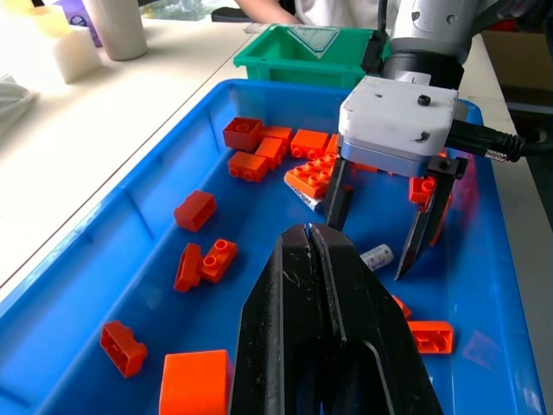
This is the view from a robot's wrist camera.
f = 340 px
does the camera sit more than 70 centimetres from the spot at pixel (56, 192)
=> No
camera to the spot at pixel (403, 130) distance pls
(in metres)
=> It's roughly 0.149 metres from the lens.
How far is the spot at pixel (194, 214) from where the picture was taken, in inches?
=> The camera is 10.1 inches from the spot at pixel (194, 214).
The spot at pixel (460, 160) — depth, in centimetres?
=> Roughly 20.2 centimetres.
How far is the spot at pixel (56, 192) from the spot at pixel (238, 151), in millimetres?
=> Just about 174 millimetres.
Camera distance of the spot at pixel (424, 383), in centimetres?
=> The spot at pixel (424, 383) sits about 5.4 centimetres away.
